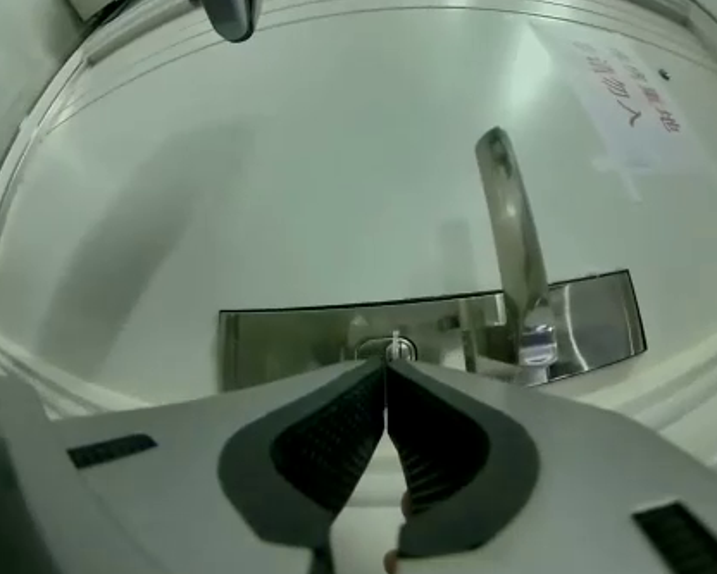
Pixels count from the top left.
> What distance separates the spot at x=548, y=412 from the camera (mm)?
63 mm
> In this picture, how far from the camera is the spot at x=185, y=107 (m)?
0.274 m
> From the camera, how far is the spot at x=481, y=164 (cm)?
13.0 cm
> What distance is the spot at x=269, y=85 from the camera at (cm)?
25.4 cm
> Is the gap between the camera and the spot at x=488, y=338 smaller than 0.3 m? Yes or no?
yes
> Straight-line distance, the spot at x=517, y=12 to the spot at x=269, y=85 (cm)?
41.6 cm
